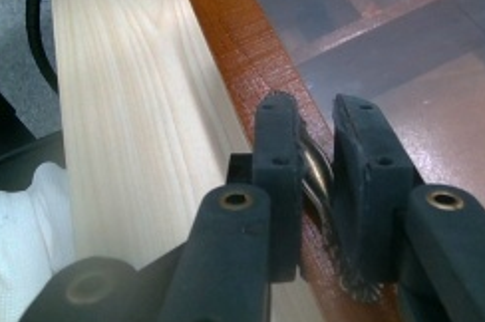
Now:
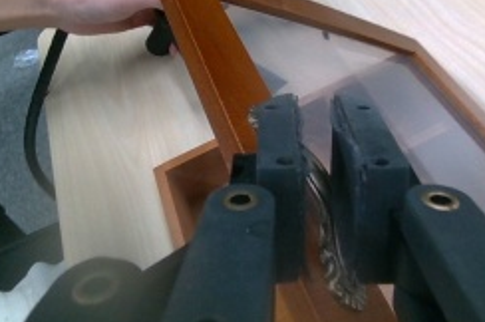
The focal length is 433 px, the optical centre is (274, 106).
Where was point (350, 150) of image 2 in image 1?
on the gripper
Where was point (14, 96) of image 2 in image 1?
hidden
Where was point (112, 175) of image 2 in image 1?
[129, 40]
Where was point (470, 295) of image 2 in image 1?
on the gripper
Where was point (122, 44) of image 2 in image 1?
out of view
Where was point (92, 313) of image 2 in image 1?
on the gripper
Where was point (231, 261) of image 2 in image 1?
on the gripper
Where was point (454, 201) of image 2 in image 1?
on the gripper
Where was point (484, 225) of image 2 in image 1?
on the gripper
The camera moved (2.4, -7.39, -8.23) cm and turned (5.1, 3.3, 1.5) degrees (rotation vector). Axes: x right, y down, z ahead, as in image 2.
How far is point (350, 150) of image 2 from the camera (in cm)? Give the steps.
In image 1: it moves with the camera, so can't triangulate
Depth by eye ≈ 8.6 cm
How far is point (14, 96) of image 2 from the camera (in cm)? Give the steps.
In image 1: hidden, so can't triangulate
Depth by eye ≈ 145.5 cm
